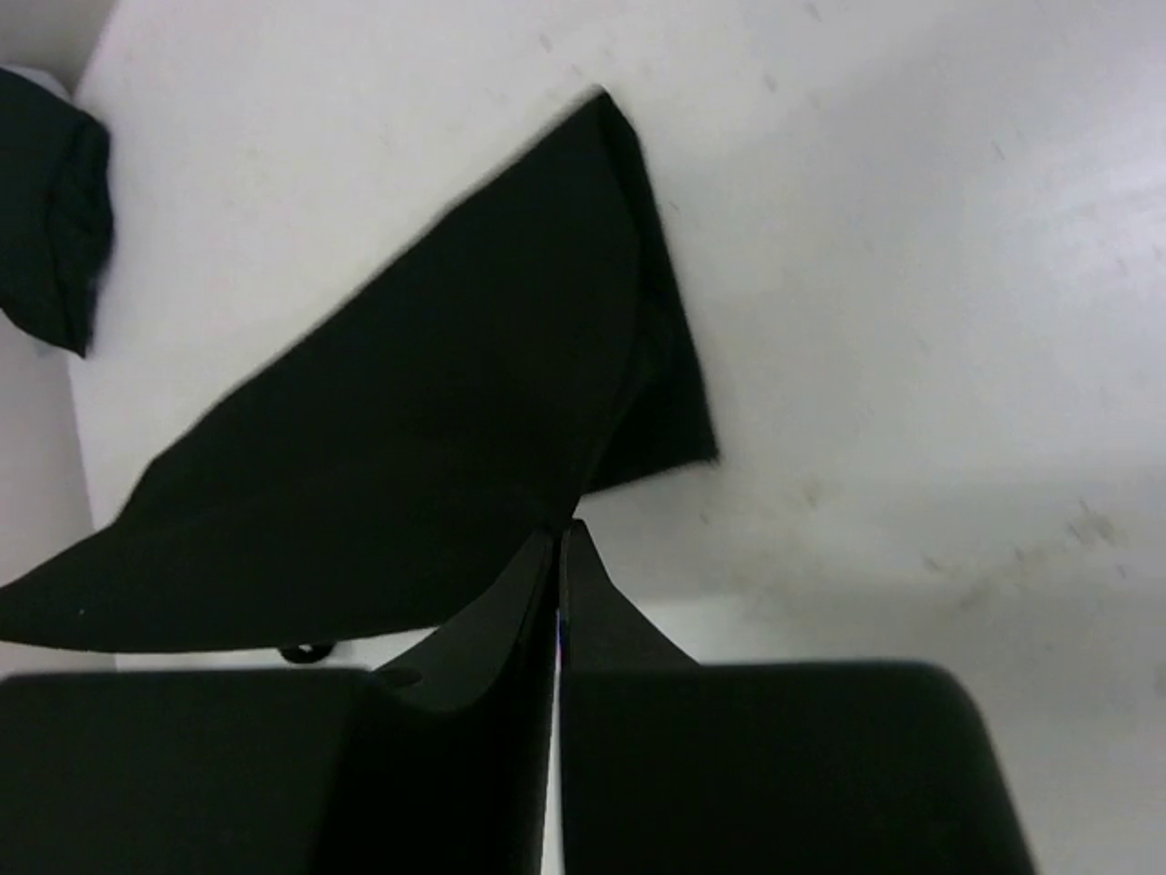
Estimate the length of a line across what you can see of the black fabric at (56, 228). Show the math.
Physical size: about 20.7 cm
Edges: (56, 97), (56, 345)
Size in the image = 345 - 97 = 248 px
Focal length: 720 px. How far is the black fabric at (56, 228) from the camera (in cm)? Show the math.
Depth = focal length * physical size / size in the image = 720 * 20.7 / 248 = 60.1 cm
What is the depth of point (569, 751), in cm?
3.2
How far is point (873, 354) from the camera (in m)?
0.19
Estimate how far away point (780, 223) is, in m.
0.20
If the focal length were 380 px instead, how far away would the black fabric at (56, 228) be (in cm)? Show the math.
Depth = focal length * physical size / size in the image = 380 * 20.7 / 248 = 31.7 cm
